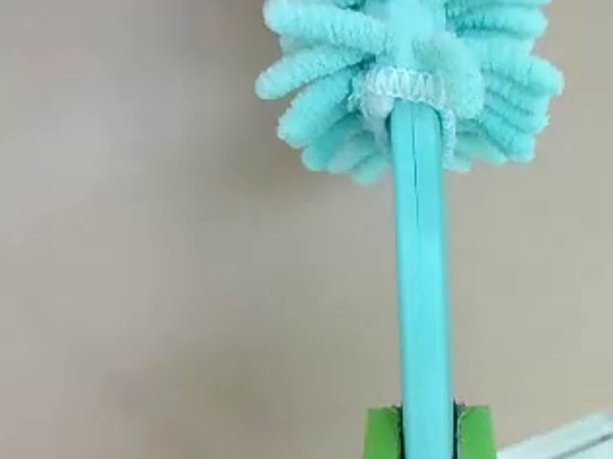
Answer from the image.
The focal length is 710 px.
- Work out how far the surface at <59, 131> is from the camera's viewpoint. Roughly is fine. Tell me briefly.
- The z-distance from the camera to the surface at <59, 131> is 0.30 meters.
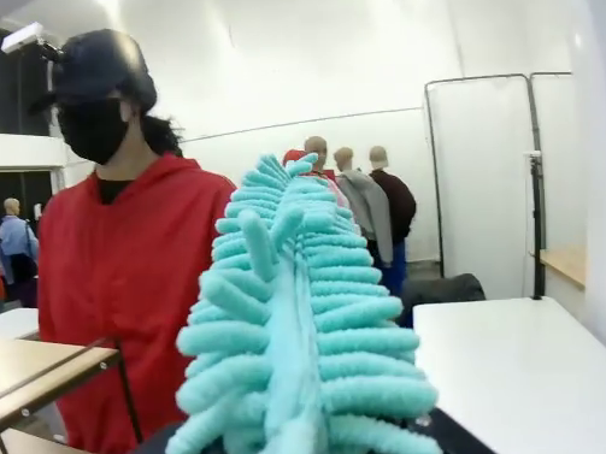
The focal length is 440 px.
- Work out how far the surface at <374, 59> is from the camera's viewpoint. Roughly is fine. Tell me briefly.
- The z-distance from the camera to the surface at <374, 59> is 5.42 meters.
